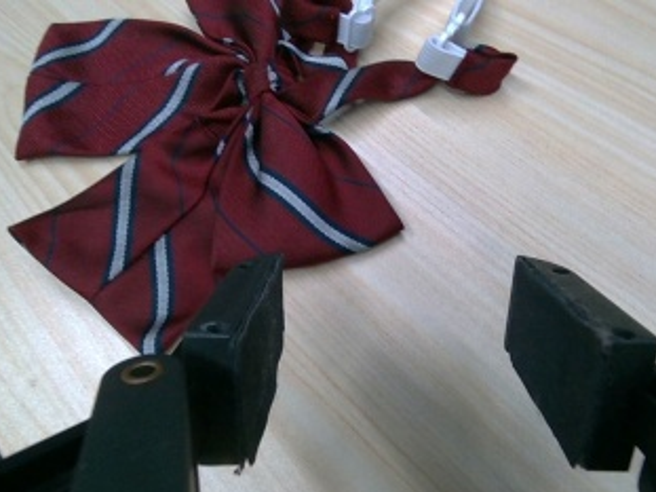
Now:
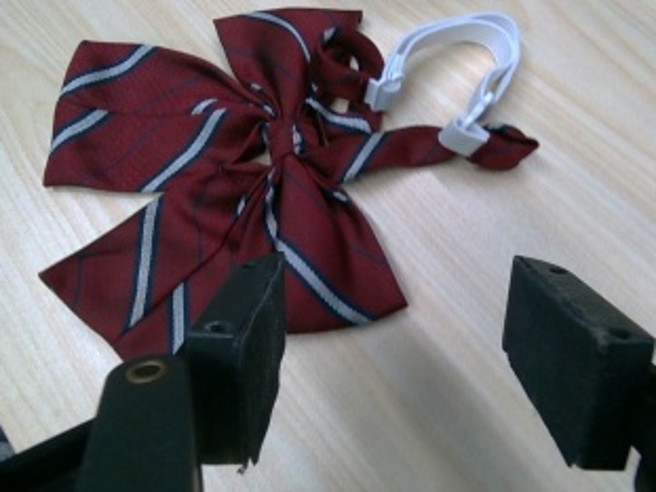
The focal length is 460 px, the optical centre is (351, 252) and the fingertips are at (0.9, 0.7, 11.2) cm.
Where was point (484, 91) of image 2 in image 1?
[455, 13]
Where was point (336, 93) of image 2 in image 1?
[310, 37]
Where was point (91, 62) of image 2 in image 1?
[61, 39]
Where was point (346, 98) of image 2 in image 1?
[321, 41]
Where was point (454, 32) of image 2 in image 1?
out of view
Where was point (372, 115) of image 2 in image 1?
[347, 54]
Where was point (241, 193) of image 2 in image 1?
[220, 140]
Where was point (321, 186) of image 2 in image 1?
[301, 121]
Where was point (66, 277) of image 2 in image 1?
[38, 233]
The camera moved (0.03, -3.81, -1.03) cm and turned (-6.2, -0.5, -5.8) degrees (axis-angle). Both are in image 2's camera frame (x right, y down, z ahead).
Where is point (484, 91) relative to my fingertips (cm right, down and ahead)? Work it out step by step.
Match in image 1: (455, 13)
Lens distortion: small
Without the rotation = (455, 13) rotated by (6.2, 0.5, 5.8) degrees = (494, -42)
Disparity in y = -42 - 91 = -133 px
Pixels from centre = -42 - 252 = -294 px
Depth = (focal length * move down - pixels from centre * move ahead) / disparity = (460 * (-3.81) - (-294) * (-1.03)) / (-133) = (-1752.6 - 302.82) / (-133) = -2055.42 / (-133) = 15.5 cm
Right of the camera = (x - centre x) * depth / focal length = (484 - 351) * 15.5 / 460 = 4.5 cm
Down from the camera = (y - centre y) * depth / focal length = (91 - 252) * 15.5 / 460 = -5.4 cm
From the fingertips = (right, down, depth) - fingertips = (4.5, -5.4, 15.5) - (0.9, 0.7, 11.2) = (3.6, -6.1, 4.3) cm
Is that point where the fingertips would close? no
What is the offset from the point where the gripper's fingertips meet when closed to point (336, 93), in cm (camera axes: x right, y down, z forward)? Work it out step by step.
Match in image 1: (310, 37)
Lens distortion: small
Without the rotation = (310, 37) rotated by (6.2, 0.5, 5.8) degrees = (338, -30)
Disparity in y = -30 - 93 = -123 px
Pixels from centre = -30 - 252 = -282 px
Depth = (focal length * move down - pixels from centre * move ahead) / disparity = (460 * (-3.81) - (-282) * (-1.03)) / (-123) = (-1752.6 - 290.46) / (-123) = -2043.06 / (-123) = 16.6 cm
Right of the camera = (x - centre x) * depth / focal length = (336 - 351) * 16.6 / 460 = -0.5 cm
Down from the camera = (y - centre y) * depth / focal length = (93 - 252) * 16.6 / 460 = -5.7 cm
From the fingertips = (right, down, depth) - fingertips = (-0.5, -5.7, 16.6) - (0.9, 0.7, 11.2) = (-1.4, -6.4, 5.4) cm
Is that point where the fingertips would close? no
